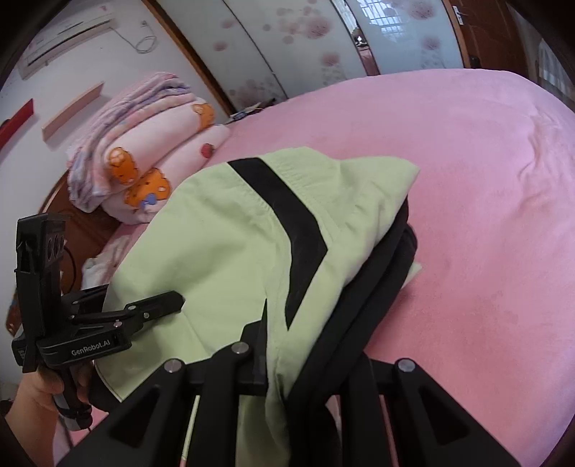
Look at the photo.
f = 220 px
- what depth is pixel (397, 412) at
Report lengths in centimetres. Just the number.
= 5.2
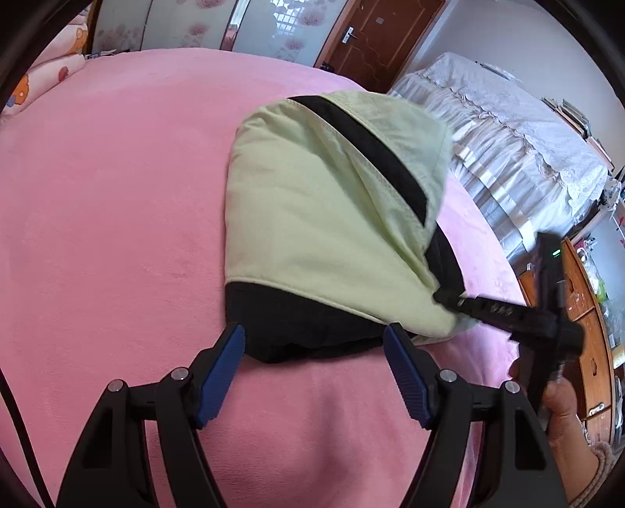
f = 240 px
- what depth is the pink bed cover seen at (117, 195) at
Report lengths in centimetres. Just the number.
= 17.9
